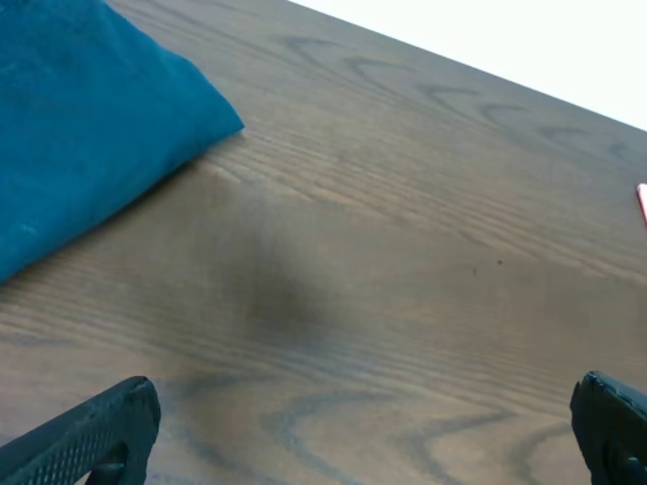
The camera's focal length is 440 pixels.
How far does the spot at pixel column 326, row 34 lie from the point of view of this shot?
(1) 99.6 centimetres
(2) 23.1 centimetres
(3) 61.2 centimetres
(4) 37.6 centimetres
(3) 61.2 centimetres
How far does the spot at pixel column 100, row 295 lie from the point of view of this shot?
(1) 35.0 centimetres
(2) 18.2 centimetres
(1) 35.0 centimetres
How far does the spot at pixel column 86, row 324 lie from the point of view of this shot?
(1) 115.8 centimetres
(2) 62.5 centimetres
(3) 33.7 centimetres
(3) 33.7 centimetres
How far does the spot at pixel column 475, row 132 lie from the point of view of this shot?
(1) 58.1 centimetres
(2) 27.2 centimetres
(1) 58.1 centimetres
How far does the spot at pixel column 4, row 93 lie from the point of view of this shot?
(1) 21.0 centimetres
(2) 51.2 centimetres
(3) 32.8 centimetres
(3) 32.8 centimetres
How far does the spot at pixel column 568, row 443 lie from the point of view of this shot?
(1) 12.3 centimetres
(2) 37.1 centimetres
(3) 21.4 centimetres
(2) 37.1 centimetres
